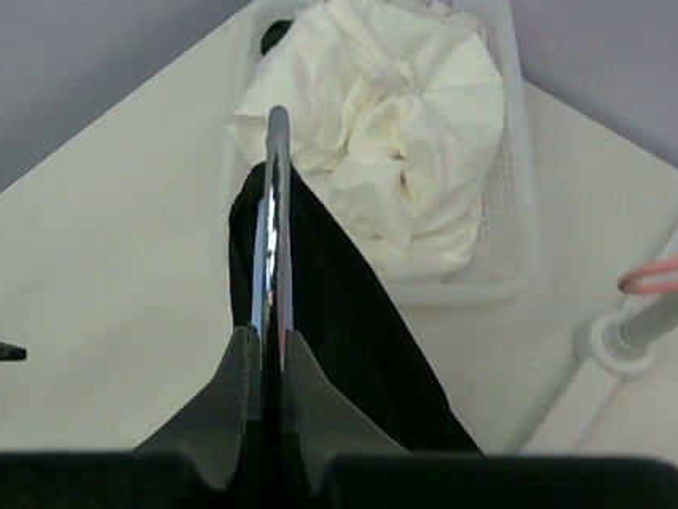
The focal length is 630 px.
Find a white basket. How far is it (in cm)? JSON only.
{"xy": [501, 270], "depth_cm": 50.8}
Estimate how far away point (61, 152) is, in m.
0.725
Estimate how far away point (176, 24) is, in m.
0.796
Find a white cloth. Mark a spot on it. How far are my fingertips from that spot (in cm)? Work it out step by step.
Where the fingertips would meet: at (271, 343), depth ≈ 14.9 cm
White cloth: at (388, 83), depth ≈ 54.9 cm
Ahead = object depth - fingertip depth = 54.9 - 14.9 = 40.0 cm
Right of the fingertips ≈ 9.8 cm
Down from the fingertips ≈ -17.6 cm
Total distance = sqrt(ahead^2 + right^2 + down^2) = sqrt(40.0^2 + 9.8^2 + (-17.6)^2) = 44.8 cm
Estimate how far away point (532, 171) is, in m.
0.516
